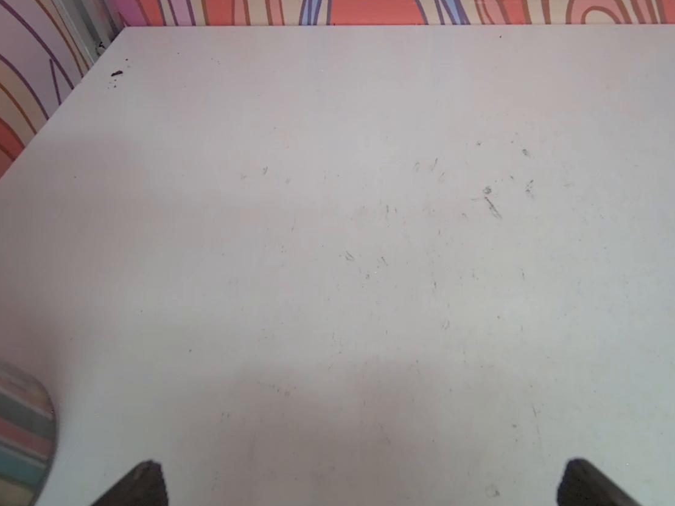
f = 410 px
Q1. does point [453, 151] sit further than 10 cm away from the lens
Answer yes or no.
A1. yes

Q2. How much distance separates the camera from point [436, 247]? Reply in plain English.
A2. Measured from the camera, point [436, 247] is 21.3 cm away.

Q3. please estimate depth for point [644, 320]
Reply in plain English.
A3. Point [644, 320] lies at roughly 17.9 cm from the camera.

Q4. Given 10 cm, is point [56, 475] nearer the camera than that? Answer yes or no.
A4. no

Q5. Which would the camera see as farther away: point [543, 115] or point [316, 219]? Reply in plain English.
A5. Of point [543, 115] and point [316, 219], the one farther from the camera is point [543, 115].

Q6. Depth estimate for point [586, 165], please. Reply in plain English.
A6. From the lens, point [586, 165] is about 24.0 cm away.

Q7. What's the distance between point [56, 475] and point [436, 247]? Reply in plain English.
A7. The 3D distance between point [56, 475] and point [436, 247] comes to 18.8 cm.

Q8. Between point [543, 115] and point [453, 151], how far is it? Reply in plain English.
A8. The distance separating point [453, 151] and point [543, 115] is roughly 7.3 cm.

